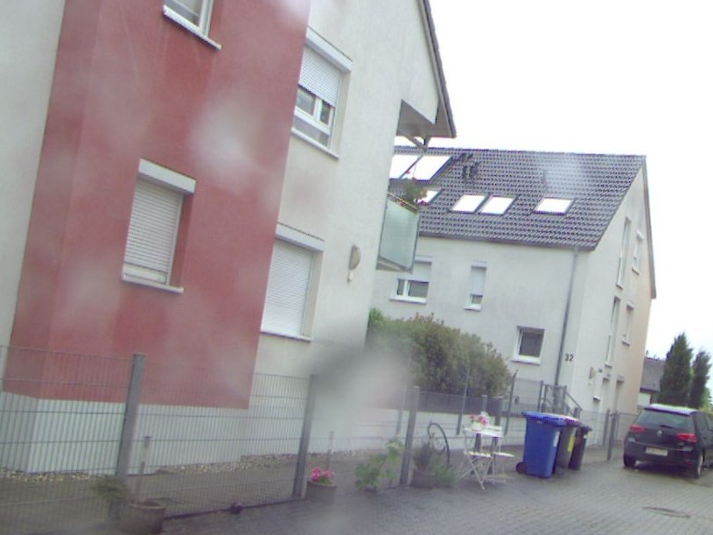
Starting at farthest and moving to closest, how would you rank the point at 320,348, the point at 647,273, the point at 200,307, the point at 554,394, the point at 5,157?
1. the point at 647,273
2. the point at 554,394
3. the point at 320,348
4. the point at 200,307
5. the point at 5,157

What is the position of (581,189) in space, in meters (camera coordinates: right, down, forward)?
(7.84, -2.62, 29.66)

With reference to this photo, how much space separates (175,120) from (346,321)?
5.24 meters

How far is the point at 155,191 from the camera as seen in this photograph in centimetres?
1022

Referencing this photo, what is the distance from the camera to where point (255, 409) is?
41.4 ft

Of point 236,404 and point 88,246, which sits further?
point 236,404

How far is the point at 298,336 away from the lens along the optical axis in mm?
13385

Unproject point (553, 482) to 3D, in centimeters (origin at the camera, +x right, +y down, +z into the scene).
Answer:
(337, 353, 1433)

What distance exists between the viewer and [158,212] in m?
10.3

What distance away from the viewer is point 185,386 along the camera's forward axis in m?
10.6

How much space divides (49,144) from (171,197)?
59.7 inches

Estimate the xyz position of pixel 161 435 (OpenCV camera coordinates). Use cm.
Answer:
(-223, 190, 1032)

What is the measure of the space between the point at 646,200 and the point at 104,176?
26215mm

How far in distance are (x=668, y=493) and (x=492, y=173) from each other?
18.5 meters

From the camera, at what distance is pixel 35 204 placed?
931 centimetres

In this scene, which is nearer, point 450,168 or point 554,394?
point 554,394

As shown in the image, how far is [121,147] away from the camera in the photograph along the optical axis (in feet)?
31.5

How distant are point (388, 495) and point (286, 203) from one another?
4.73m

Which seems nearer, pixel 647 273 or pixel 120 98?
pixel 120 98

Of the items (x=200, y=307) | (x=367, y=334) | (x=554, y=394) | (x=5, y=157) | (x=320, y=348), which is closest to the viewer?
(x=5, y=157)

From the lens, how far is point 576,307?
85.8ft

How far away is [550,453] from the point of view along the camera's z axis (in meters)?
14.4

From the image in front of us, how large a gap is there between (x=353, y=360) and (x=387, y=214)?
8.64 feet
